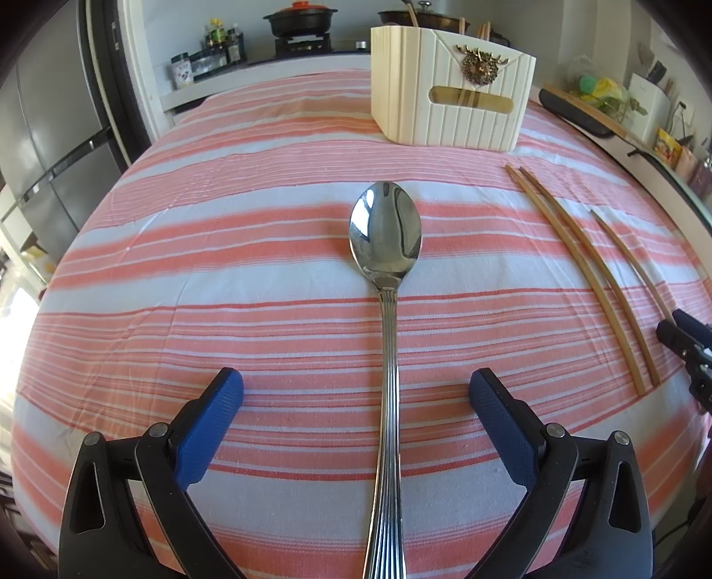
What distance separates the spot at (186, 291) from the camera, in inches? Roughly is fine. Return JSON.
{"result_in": 6}
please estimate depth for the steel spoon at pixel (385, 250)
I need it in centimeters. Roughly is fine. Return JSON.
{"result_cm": 14}
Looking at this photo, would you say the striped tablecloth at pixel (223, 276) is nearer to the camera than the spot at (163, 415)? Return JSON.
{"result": false}
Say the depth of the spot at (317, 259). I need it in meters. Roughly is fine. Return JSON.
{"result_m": 0.15}
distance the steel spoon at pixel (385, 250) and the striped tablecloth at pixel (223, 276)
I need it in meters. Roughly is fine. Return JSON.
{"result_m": 0.09}
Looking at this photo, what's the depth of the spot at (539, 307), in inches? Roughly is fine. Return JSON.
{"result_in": 5}
